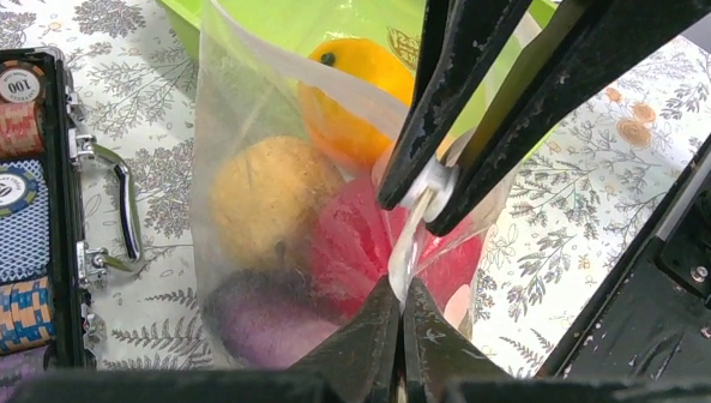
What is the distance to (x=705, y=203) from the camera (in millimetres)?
453

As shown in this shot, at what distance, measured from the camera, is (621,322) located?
39.4cm

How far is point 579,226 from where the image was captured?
447 mm

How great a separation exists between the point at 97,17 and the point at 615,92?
1.762ft

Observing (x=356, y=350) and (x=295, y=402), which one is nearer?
(x=295, y=402)

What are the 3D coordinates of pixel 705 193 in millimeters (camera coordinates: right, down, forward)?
(336, -8, 461)

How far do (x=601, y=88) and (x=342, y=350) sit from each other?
2.74 inches

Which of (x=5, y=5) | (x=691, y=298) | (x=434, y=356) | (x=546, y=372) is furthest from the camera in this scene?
(x=5, y=5)

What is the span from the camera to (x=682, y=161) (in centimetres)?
51.4

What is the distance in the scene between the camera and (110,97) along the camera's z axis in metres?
0.46

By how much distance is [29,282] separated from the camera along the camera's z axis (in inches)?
12.46

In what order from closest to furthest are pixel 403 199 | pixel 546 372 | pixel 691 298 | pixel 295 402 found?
pixel 295 402 < pixel 403 199 < pixel 546 372 < pixel 691 298

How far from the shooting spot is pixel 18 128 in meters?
0.38

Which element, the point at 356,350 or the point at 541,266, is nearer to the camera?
the point at 356,350

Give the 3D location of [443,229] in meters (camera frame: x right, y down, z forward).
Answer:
(0.021, 0.007, 0.123)

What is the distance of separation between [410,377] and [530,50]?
0.07 m

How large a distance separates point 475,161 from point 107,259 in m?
0.30

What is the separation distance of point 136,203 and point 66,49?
0.18m

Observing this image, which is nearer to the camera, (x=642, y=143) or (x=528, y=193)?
(x=528, y=193)

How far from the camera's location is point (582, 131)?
51.7 centimetres

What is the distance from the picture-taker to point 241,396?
0.03m

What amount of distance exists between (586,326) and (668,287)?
94 millimetres

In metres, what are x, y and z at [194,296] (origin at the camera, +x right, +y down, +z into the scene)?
(-0.110, 0.066, 0.366)
